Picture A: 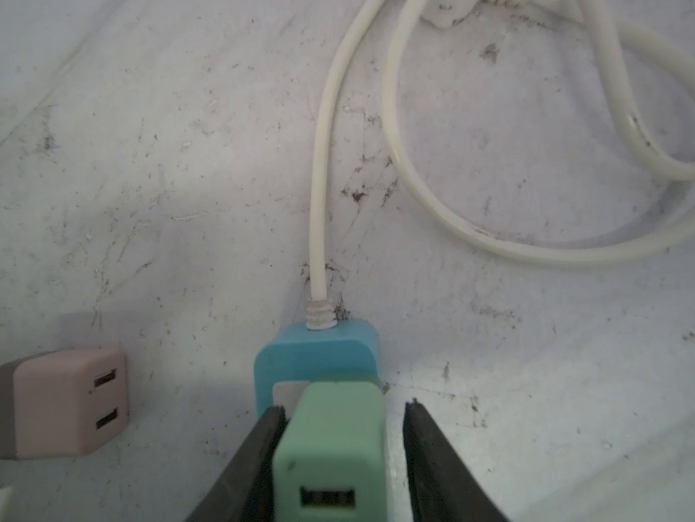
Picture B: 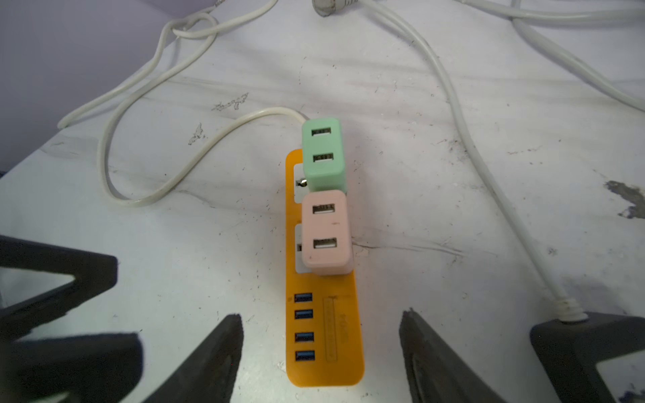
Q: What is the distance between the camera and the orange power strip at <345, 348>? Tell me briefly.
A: Close to 13.9 centimetres.
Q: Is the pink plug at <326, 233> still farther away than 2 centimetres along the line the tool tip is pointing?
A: Yes
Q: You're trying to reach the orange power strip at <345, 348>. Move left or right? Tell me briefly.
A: Confirmed: right.
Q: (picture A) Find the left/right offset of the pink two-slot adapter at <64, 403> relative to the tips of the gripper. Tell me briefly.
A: Estimate: 12.1 centimetres left.
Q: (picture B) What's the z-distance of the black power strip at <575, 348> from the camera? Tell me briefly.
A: Maybe 12.4 centimetres.
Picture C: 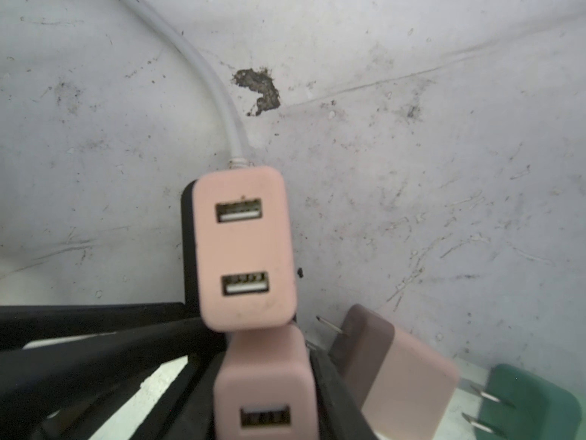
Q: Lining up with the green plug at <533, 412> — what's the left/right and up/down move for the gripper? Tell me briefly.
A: Translate 11.2 centimetres right and 2.8 centimetres down.
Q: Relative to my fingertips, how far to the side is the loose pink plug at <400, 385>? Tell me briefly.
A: I'd say 5.7 centimetres right.
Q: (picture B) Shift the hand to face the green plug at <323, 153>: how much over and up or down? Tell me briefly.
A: Shift it 0.5 centimetres right and 4.6 centimetres up.
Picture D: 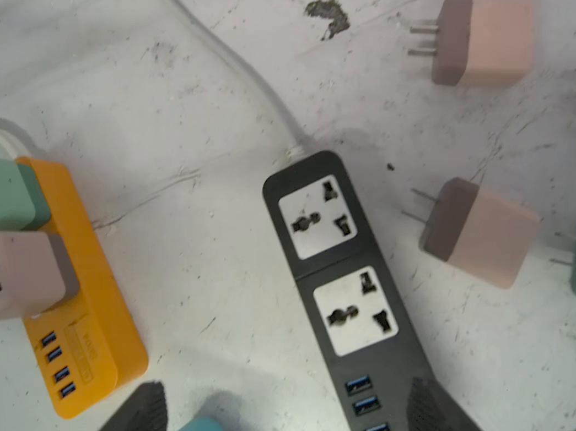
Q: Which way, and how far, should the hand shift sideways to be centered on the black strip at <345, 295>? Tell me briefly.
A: Just about 3.5 centimetres right.
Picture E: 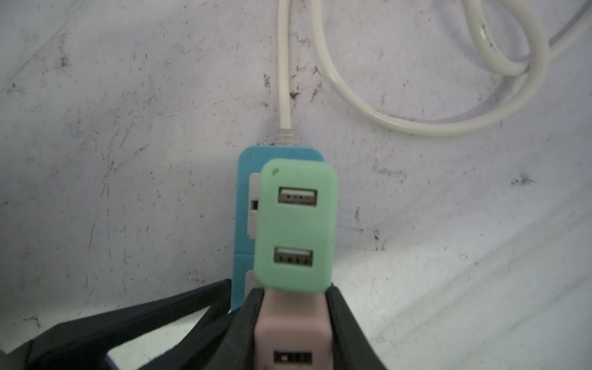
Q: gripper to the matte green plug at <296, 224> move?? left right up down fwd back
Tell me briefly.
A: 0.2 centimetres right, 4.6 centimetres up and 0.8 centimetres back.
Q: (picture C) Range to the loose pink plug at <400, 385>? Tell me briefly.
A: 10.7 centimetres, roughly.
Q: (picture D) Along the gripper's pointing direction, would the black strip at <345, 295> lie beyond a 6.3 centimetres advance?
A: Yes
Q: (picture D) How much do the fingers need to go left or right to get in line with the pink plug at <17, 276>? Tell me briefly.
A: 13.6 centimetres left, roughly.
